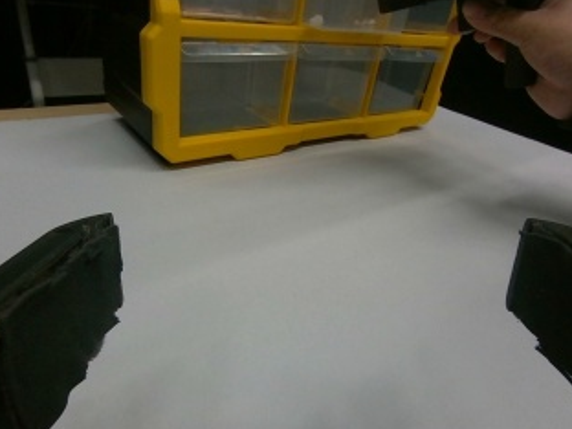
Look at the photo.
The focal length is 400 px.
Relative to the camera, the surface at (312, 250) is deeper than the surface at (125, 259) by 4 centimetres.
The distance separating the surface at (437, 217) and the surface at (235, 385) is roughly 24 centimetres.
From the viewpoint of this photo, the surface at (437, 217) is 35 centimetres away.
The camera is separated from the surface at (358, 395) by 19 centimetres.
In camera coordinates, the surface at (153, 338) has a depth of 19 centimetres.
The camera is separated from the surface at (235, 385) by 18 centimetres.
The segment joining the surface at (125, 259) and the surface at (358, 395) has a length of 15 centimetres.
In this image, the depth of the surface at (387, 303) is roughly 24 centimetres.
